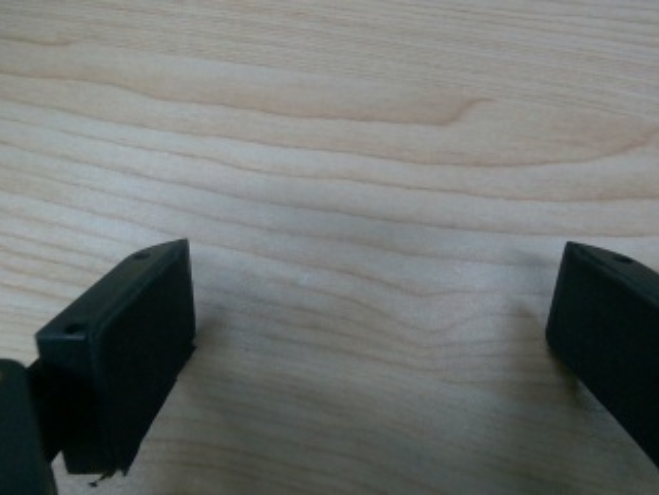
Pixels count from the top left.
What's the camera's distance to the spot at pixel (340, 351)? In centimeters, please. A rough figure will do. It's about 10 cm away.
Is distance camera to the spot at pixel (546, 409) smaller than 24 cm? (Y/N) Y
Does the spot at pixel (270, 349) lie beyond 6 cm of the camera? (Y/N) Y
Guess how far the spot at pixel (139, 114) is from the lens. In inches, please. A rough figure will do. It's about 5 in away.
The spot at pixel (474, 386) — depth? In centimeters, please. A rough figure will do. 10 cm, roughly.
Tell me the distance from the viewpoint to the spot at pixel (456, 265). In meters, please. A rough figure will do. 0.11 m.
